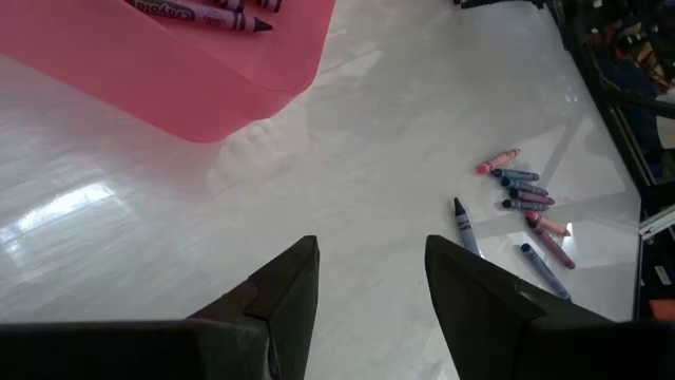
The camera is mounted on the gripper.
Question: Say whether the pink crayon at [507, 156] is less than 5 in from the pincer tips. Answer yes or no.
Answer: No

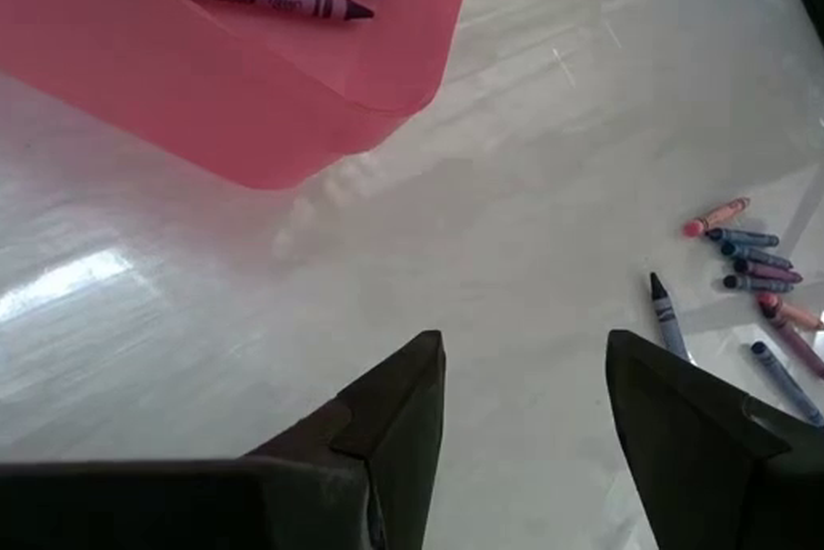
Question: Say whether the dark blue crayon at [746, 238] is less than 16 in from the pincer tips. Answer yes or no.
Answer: Yes

